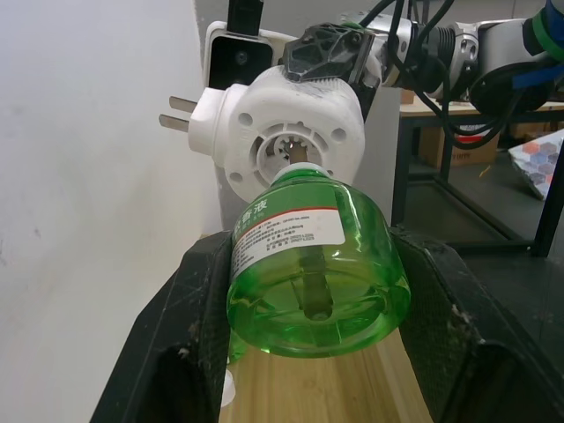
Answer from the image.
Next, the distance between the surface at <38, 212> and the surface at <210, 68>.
approximately 14.7 cm

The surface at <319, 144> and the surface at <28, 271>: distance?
approximately 20.3 cm

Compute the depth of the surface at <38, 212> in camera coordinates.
approximately 22.6 cm

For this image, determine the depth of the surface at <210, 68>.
approximately 21.8 cm

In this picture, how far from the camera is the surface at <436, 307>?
approximately 6.6 cm

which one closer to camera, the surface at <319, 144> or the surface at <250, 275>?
the surface at <250, 275>

